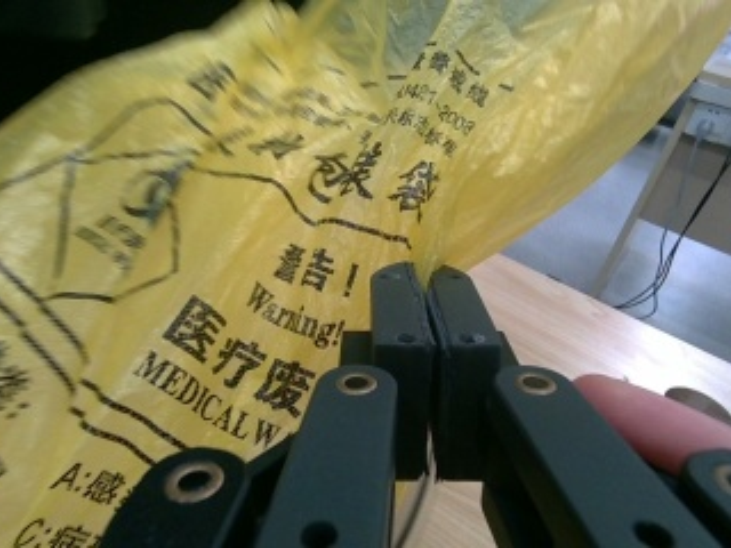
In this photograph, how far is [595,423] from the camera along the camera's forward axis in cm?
6.1

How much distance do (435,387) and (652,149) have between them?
3784 millimetres

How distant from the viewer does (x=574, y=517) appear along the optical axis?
49 millimetres

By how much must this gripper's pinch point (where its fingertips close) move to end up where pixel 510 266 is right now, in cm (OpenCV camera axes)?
(13.0, -1.6, 36.7)

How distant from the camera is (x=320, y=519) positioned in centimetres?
4.8

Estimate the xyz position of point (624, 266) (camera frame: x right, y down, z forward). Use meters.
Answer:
(0.987, -0.031, 1.860)

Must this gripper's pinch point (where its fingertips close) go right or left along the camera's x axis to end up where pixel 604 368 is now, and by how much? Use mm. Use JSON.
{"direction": "right", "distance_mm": 172}

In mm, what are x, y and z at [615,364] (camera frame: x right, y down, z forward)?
(195, 70, 380)

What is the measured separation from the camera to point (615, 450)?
5.7 centimetres

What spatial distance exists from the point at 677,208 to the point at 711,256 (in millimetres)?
937

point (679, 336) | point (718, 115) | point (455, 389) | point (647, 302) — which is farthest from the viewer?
point (647, 302)

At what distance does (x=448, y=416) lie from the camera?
3.18 inches

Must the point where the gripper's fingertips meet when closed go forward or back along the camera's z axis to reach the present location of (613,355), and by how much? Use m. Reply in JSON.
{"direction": "forward", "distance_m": 0.279}

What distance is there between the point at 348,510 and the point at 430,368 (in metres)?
0.034

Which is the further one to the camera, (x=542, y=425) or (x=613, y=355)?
(x=613, y=355)

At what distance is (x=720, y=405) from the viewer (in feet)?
1.181

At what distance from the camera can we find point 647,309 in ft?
5.479

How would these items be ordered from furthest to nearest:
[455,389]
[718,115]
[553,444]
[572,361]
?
[718,115]
[572,361]
[455,389]
[553,444]

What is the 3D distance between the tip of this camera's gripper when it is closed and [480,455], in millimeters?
39

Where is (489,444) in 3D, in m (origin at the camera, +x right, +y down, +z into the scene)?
(0.020, 0.027, 0.078)

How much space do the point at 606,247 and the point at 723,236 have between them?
69.2cm

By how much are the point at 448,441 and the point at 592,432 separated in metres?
0.027

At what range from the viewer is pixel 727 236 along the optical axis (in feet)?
4.283

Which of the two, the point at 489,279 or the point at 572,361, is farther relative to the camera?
the point at 489,279

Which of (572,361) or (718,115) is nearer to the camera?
(572,361)

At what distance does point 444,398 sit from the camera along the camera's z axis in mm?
81
